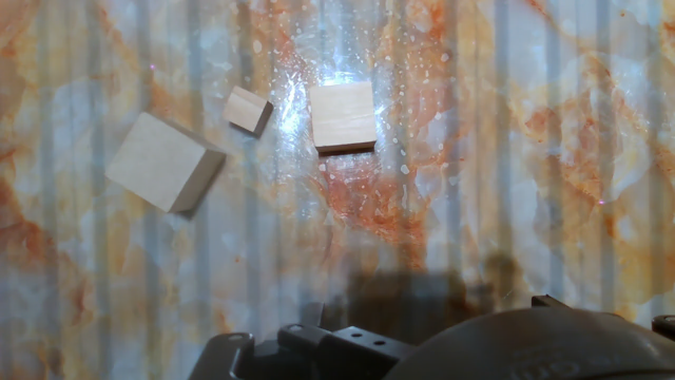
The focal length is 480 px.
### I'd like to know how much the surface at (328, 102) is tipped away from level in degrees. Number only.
2

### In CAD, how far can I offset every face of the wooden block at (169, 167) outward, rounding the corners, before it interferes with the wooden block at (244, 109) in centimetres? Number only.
2

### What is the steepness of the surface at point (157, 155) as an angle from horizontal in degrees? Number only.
1

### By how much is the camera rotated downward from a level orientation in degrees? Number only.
89

